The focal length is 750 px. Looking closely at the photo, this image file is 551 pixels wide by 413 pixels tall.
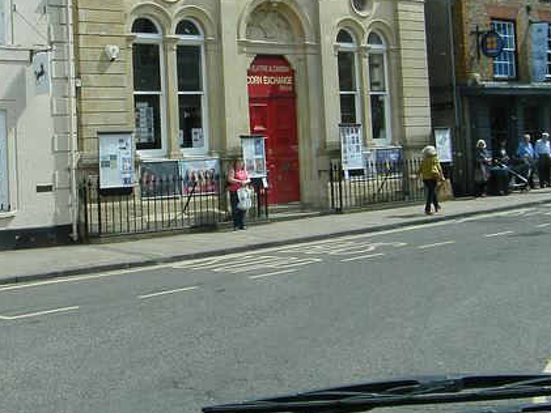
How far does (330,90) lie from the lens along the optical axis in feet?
65.2

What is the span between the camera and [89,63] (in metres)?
15.6

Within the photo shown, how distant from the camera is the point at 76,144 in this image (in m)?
15.4

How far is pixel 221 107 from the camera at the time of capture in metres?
18.0

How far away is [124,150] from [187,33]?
3.73m

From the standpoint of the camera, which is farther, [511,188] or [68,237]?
[511,188]

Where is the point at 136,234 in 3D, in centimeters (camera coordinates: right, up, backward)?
(-289, -59, -1559)

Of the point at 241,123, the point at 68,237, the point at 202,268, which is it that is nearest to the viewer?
the point at 202,268

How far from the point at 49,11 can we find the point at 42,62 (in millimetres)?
1179

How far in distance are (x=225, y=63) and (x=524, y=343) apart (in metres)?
13.4

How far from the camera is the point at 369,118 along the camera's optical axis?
20947mm

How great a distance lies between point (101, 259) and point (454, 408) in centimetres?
992

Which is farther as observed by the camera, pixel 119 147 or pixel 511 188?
pixel 511 188

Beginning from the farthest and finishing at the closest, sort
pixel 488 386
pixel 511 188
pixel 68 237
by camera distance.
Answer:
pixel 511 188 > pixel 68 237 > pixel 488 386

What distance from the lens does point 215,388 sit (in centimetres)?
486

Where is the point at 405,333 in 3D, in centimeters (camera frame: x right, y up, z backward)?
(102, -100, -612)

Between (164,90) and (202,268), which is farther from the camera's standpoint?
(164,90)

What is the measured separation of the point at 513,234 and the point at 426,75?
10.8 meters

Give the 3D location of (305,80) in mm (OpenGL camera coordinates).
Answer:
(790, 3338, -19790)

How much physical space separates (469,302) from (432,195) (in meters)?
11.5

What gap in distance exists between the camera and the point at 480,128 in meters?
24.0

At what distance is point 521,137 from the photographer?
24120 millimetres

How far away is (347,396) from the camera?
255 centimetres
